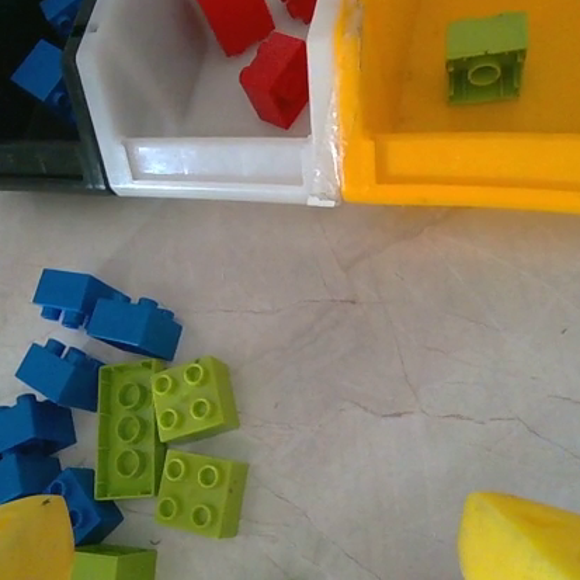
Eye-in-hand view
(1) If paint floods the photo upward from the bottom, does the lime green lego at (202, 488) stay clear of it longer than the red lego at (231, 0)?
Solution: no
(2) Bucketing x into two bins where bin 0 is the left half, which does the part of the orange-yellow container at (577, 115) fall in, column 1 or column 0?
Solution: column 1
